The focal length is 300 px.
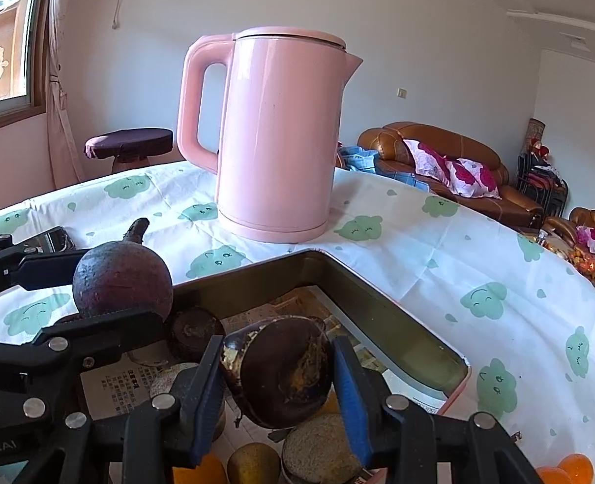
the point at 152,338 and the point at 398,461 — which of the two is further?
the point at 152,338

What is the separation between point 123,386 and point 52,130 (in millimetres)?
2221

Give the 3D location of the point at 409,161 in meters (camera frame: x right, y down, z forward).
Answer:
(0.910, -0.656, 2.271)

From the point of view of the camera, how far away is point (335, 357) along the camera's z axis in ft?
0.336

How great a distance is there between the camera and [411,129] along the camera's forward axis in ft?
8.082

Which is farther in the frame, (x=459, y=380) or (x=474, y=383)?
(x=474, y=383)

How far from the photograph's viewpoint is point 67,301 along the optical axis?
0.189 m

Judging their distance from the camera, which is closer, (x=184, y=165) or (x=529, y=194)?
(x=184, y=165)

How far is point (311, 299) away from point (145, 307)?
14.8 cm

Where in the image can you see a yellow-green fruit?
(252, 468)

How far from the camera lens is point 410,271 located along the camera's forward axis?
0.313m

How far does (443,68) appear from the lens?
2.481 meters

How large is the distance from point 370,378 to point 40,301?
25.6 centimetres

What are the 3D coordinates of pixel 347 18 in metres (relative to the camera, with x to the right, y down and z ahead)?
(0.460, -1.911, 2.035)

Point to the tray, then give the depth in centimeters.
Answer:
[397,316], 18.3 centimeters

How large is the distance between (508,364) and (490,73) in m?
3.864

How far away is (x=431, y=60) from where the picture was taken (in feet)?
7.916

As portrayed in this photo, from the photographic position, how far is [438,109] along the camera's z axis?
2.686 m

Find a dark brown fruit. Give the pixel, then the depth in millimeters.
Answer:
[282,370], 92 millimeters

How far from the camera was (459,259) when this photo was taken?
12.36 inches
